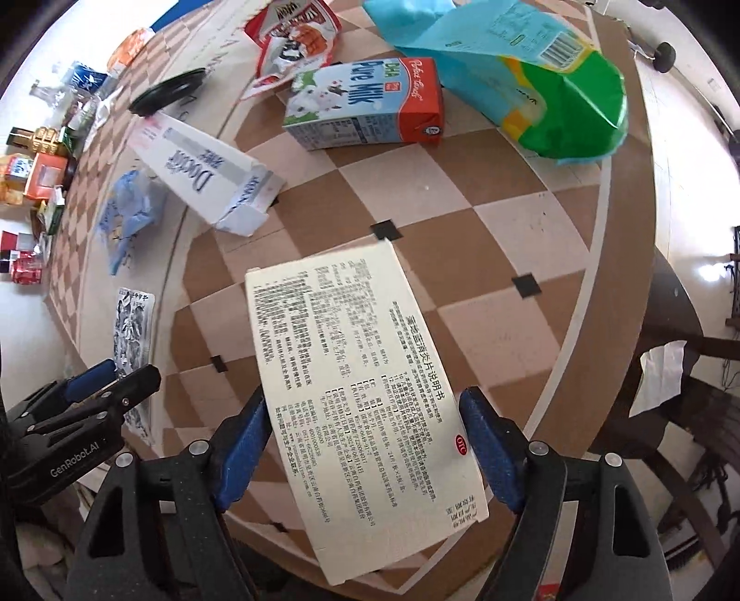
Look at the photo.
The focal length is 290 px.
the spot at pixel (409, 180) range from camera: 178 mm.
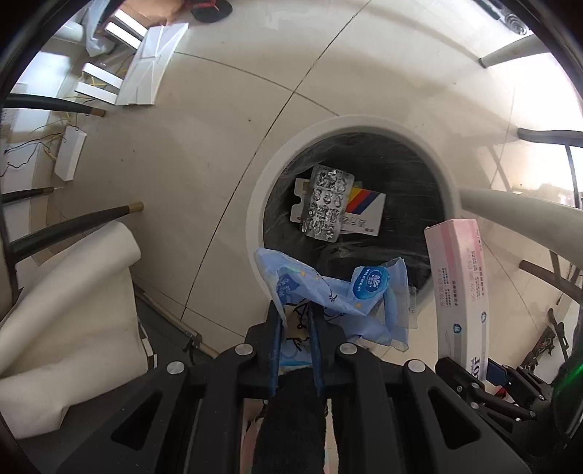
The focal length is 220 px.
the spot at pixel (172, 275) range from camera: 519 mm.
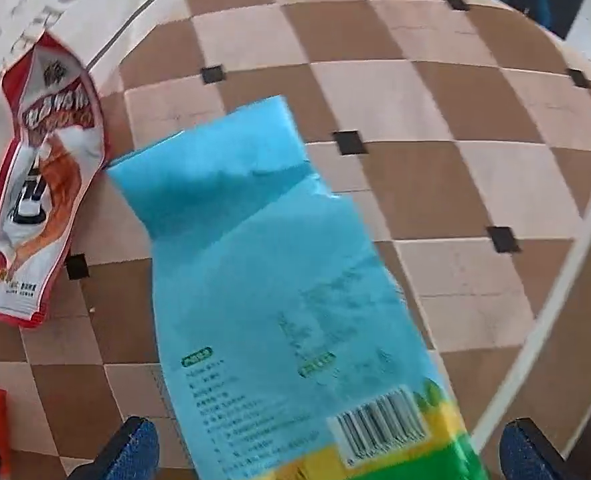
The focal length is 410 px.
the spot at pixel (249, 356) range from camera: 152 mm.
